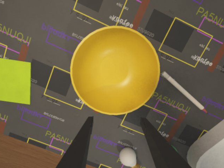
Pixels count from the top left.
distance the tile near (8, 80) to pixel (37, 4): 15.7 centimeters
pixel (37, 4) depth: 24.4 centimeters
the pen near (183, 91) to the bulb near (129, 158) straight line: 17.5 centimeters
straight-line distance pixel (200, 122) to the bowl near (115, 70): 22.1 centimeters
distance between pixel (51, 62) and pixel (140, 20): 18.8 centimeters
